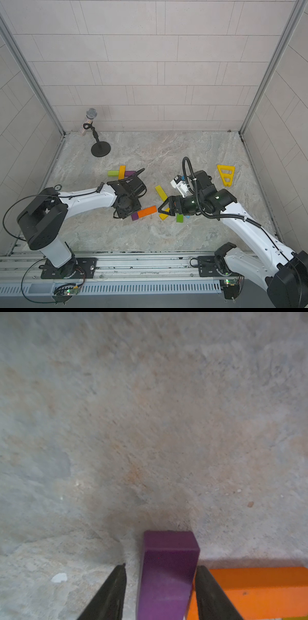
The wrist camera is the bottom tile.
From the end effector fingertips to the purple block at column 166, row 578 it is 1.1 centimetres.
